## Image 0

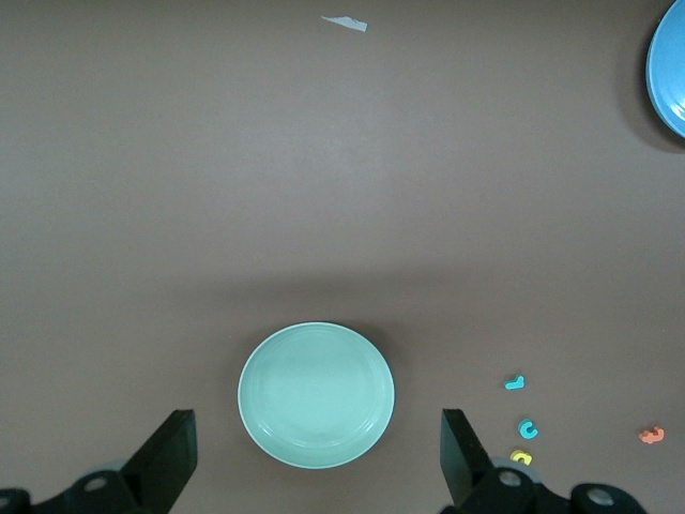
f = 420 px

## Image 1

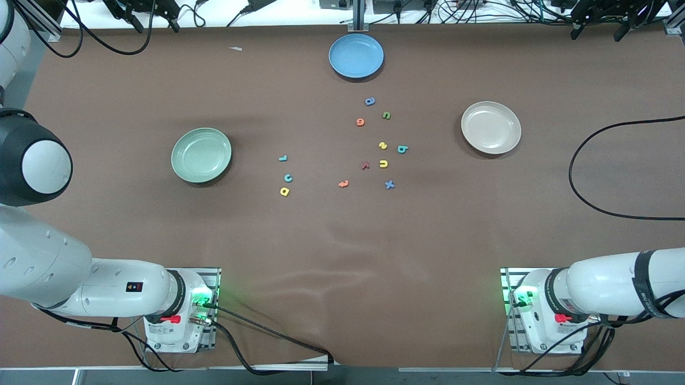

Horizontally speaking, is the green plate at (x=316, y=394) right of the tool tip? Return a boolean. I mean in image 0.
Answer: false
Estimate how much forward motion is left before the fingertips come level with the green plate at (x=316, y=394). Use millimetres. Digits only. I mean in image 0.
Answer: 371
